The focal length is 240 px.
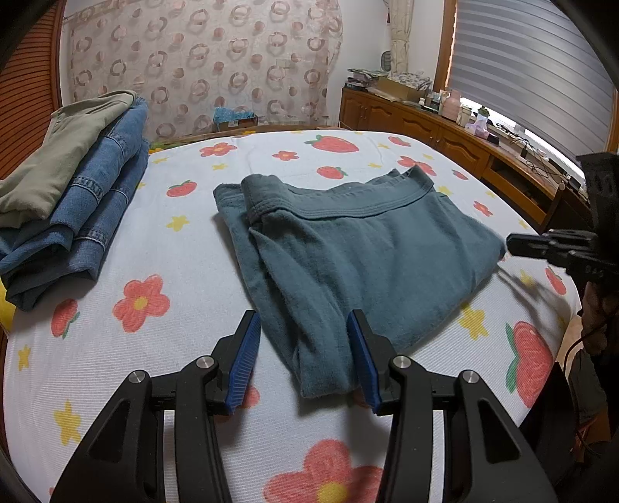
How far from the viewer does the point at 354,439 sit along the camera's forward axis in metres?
0.087

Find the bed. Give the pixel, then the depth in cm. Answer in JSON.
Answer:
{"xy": [185, 271], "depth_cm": 14.7}

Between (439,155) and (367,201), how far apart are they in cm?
33.8

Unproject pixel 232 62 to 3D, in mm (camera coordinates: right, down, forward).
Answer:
(-528, -1494, 1277)

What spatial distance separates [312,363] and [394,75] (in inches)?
87.02

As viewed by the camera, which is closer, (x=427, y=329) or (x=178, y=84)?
(x=427, y=329)

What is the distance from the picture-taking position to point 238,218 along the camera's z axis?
155 mm

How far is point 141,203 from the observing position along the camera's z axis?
0.199m

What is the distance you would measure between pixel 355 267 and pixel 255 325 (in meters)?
0.063

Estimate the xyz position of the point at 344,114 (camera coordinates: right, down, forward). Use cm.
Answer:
(37.5, -134.5, 187.3)

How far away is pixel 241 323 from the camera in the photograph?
0.106 m

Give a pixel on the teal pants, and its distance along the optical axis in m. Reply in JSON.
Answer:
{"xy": [348, 247], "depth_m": 0.141}

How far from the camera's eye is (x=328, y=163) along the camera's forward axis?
0.279m

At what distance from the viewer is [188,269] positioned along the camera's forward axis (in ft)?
0.487

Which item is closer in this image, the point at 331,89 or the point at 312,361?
the point at 312,361

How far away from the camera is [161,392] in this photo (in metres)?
0.063

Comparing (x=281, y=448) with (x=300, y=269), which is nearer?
(x=281, y=448)

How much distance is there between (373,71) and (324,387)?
2.321 meters

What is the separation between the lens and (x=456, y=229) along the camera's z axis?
0.555ft
